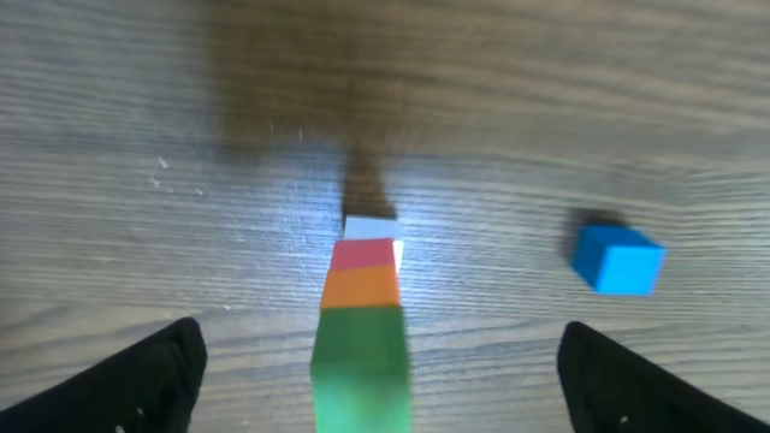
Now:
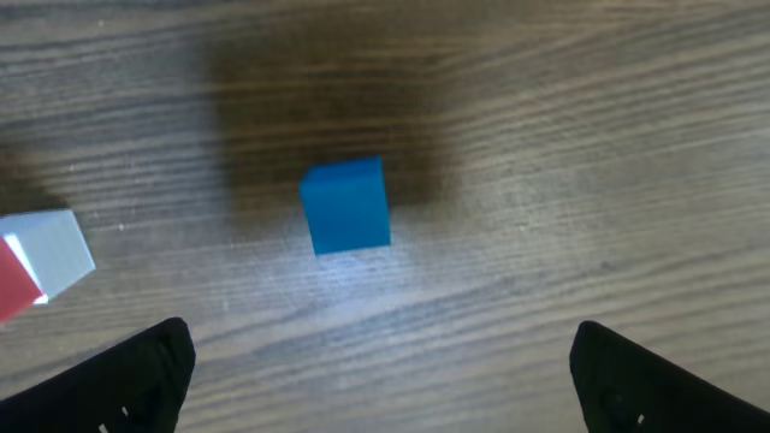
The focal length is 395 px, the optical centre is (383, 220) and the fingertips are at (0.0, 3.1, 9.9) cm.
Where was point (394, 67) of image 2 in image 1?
[668, 171]
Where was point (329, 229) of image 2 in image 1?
[618, 275]
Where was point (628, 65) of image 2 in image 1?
out of view
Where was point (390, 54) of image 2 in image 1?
[670, 162]
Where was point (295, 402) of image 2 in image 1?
[486, 390]
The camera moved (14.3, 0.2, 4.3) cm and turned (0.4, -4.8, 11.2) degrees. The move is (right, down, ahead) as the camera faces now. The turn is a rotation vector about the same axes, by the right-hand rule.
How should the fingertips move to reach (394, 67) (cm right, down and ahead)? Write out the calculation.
In image 1: (668, 171)
Lens distortion: small
Corrected for the turn = (668, 171) rotated by (-0.4, 4.8, -11.2) degrees = (705, 109)
Parallax in x = 705 − 394 = 311 px
Pixels from centre = 705 − 383 = 322 px
Depth = (focal length × move right − pixels from centre × move ahead) ÷ parallax = (395 × 14.3 − 322 × 4.3) ÷ 311 = (5648.5 − 1384.6) ÷ 311 = 4263.9 ÷ 311 = 13.7 cm
Right of the camera = (x − centre x) × depth ÷ focal length = (394 − 383) × 13.7 ÷ 395 = 0.4 cm
Down from the camera = (y − centre y) × depth ÷ focal length = (67 − 220) × 13.7 ÷ 395 = -5.3 cm
Offset = (right, down, depth) − fingertips = (0.4, -5.3, 13.7) − (0.0, 3.1, 9.9) = (0.4, -8.4, 3.8) cm
Would the fingertips close on that exact spot? no
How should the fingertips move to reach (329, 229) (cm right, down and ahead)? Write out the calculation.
In image 1: (618, 275)
Lens distortion: small
Corrected for the turn = (618, 275) rotated by (-0.4, 4.8, -11.2) degrees = (672, 228)
Parallax in x = 672 − 329 = 343 px
Pixels from centre = 672 − 383 = 289 px
Depth = (focal length × move right − pixels from centre × move ahead) ÷ parallax = (395 × 14.3 − 289 × 4.3) ÷ 343 = (5648.5 − 1242.7) ÷ 343 = 4405.8 ÷ 343 = 12.8 cm
Right of the camera = (x − centre x) × depth ÷ focal length = (329 − 383) × 12.8 ÷ 395 = -1.7 cm
Down from the camera = (y − centre y) × depth ÷ focal length = (229 − 220) × 12.8 ÷ 395 = 0.3 cm
Offset = (right, down, depth) − fingertips = (-1.7, 0.3, 12.8) − (0.0, 3.1, 9.9) = (-1.7, -2.8, 2.9) cm
Would the fingertips close on that exact spot? no
